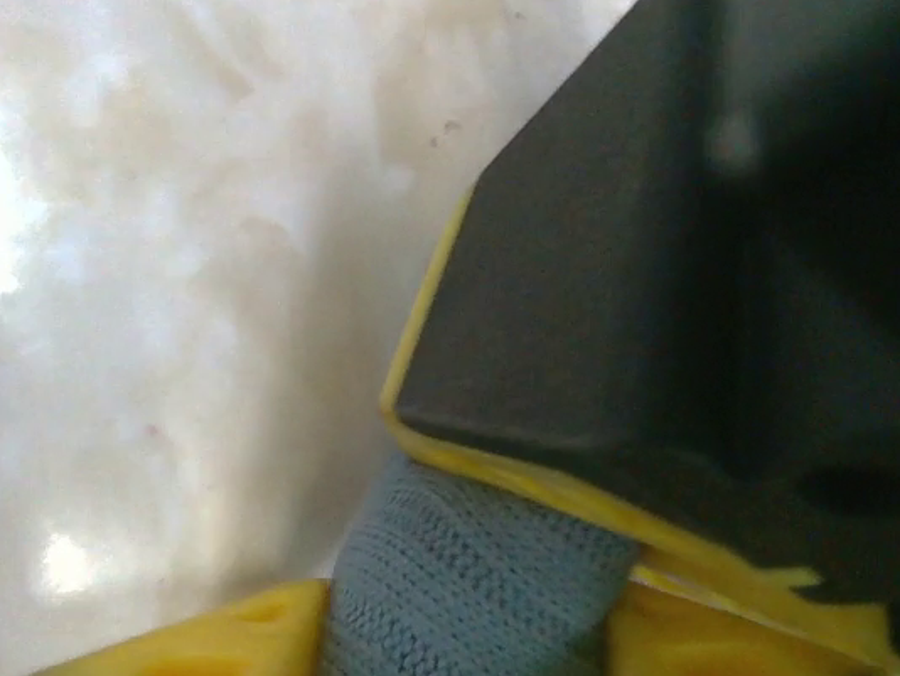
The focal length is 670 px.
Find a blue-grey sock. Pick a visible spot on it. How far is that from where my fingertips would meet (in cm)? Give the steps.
Where the fingertips would meet: at (456, 600), depth ≈ 9.3 cm
Blue-grey sock: at (476, 594), depth ≈ 7.4 cm
Forward = object depth − fingertip depth = 7.4 − 9.3 = -1.9 cm
Right of the fingertips ≈ 0.2 cm
Down from the fingertips ≈ -0.8 cm
Total distance = √(forward² + right² + down²) = √((-1.9)² + 0.2² + (-0.8)²) = 2.1 cm
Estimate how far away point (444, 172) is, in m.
0.127
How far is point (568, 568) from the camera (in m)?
0.074
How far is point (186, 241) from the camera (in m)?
0.098
